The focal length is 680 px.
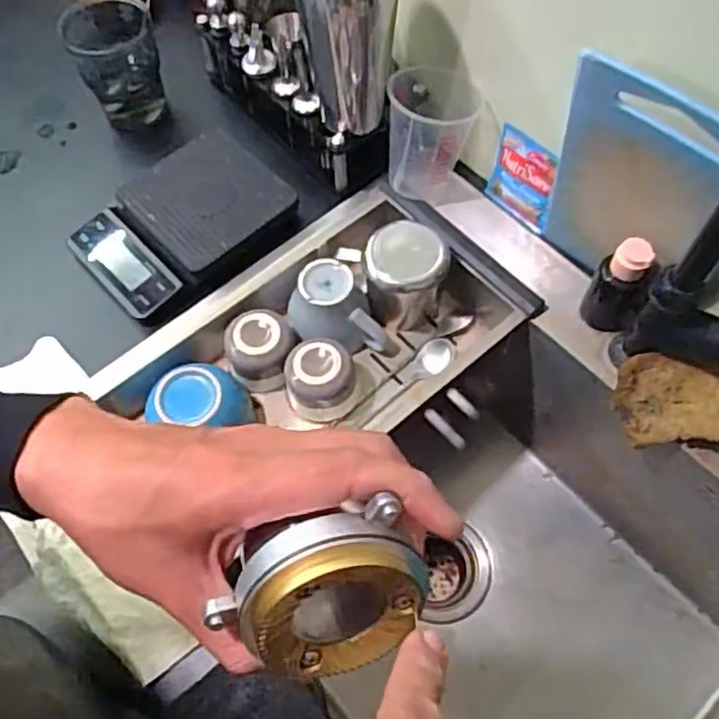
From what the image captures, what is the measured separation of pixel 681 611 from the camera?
0.683 m

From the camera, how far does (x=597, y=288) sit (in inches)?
23.75

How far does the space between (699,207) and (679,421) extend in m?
0.175

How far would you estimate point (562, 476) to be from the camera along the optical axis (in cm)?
75.1

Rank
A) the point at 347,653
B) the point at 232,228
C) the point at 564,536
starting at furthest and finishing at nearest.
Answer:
the point at 564,536 > the point at 232,228 > the point at 347,653

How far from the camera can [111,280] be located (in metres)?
0.641

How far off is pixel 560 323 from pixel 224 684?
409 millimetres

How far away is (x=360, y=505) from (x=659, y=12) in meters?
0.547

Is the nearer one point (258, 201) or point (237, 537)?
point (237, 537)

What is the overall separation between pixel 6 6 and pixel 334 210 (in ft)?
1.760

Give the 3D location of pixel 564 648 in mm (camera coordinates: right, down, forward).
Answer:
(205, 289, 685)

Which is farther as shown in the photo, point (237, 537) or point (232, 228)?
point (232, 228)

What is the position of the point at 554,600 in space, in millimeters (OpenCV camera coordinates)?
(201, 247, 703)

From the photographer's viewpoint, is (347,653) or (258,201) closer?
(347,653)

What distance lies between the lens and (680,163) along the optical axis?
45.9cm

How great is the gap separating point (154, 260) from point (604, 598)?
557mm

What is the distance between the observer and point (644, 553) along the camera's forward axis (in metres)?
0.710

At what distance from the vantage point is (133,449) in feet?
0.907

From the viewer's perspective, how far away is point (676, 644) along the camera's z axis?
0.668 meters

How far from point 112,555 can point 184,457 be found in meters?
0.049

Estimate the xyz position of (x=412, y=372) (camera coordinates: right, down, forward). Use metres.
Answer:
(0.050, 0.013, 0.651)

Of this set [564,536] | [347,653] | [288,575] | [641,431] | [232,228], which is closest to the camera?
[288,575]

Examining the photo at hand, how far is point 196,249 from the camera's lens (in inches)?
25.19
